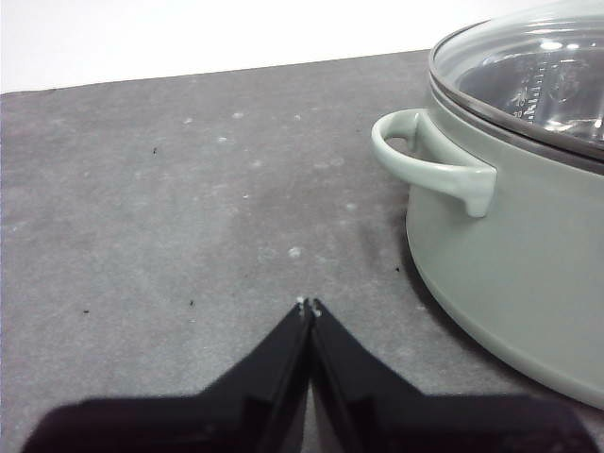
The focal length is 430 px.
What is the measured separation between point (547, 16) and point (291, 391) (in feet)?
1.027

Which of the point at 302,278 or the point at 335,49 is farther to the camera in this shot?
the point at 335,49

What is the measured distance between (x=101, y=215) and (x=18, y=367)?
6.28 inches

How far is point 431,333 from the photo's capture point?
263 mm

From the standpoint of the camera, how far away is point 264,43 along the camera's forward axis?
70.4 centimetres

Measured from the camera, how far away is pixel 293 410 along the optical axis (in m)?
0.098

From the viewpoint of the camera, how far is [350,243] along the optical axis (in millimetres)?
335

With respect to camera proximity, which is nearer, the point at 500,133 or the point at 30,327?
the point at 500,133

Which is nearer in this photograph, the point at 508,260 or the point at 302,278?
the point at 508,260

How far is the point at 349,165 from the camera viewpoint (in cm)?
43.4

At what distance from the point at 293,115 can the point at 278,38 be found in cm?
23.0

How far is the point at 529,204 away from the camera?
171mm

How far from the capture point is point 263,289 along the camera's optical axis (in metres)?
0.302

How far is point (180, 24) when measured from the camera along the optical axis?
0.670 meters

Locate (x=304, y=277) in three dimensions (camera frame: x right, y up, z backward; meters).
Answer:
(-0.003, -0.037, -0.308)

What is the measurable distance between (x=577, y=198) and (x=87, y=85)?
0.739 meters

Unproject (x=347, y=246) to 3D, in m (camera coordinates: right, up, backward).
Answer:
(0.030, -0.015, -0.333)

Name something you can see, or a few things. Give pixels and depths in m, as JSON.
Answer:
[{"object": "steamer", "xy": [518, 256], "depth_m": 0.184}]
